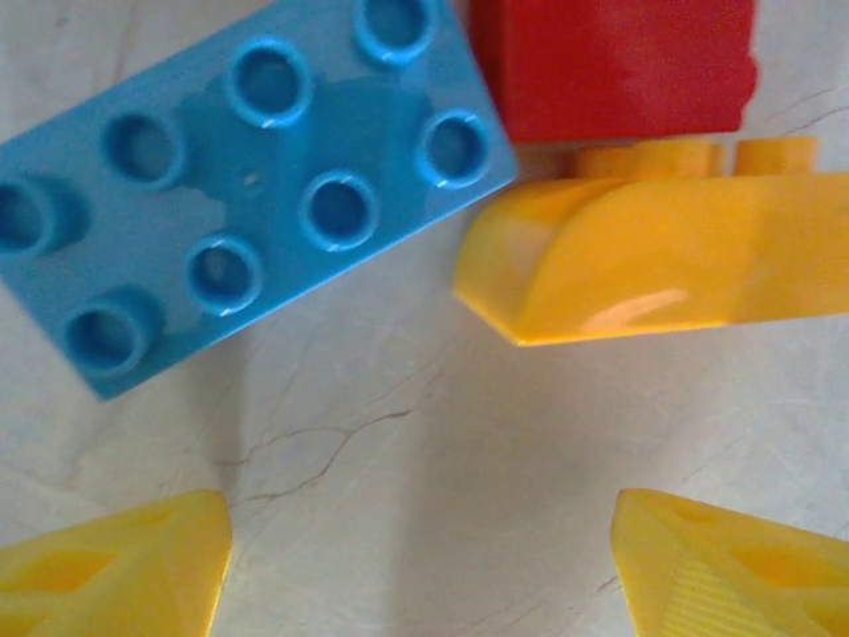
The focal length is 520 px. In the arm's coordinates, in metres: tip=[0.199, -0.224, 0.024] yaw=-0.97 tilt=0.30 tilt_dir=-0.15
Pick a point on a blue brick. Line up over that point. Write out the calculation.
Blue brick: pixel (269, 158)
Going straight down, the gripper lands at: (411, 490)
Error right in the picture ≈ -0.021 m
Error up in the picture ≈ 0.060 m
Picture right, in the arm's axes = (cos(yaw), sin(yaw)) = (cos(-0.97), sin(-0.97)) = (0.565, -0.825)
Picture up, in the arm's axes = (-sin(yaw), cos(yaw)) = (0.825, 0.565)
Move = error right × picture right + error up × picture up = -0.021 × (0.565, -0.825) + 0.060 × (0.825, 0.565) = (0.038, 0.051) m
Goal = tip + move = (0.199, -0.224) + (0.038, 0.051) = (0.237, -0.173) m
Distance to move = √(0.038² + 0.051²) = 0.064 m
Already lined up (within 0.02 m)? 0.064 ≥ 0.02, so no
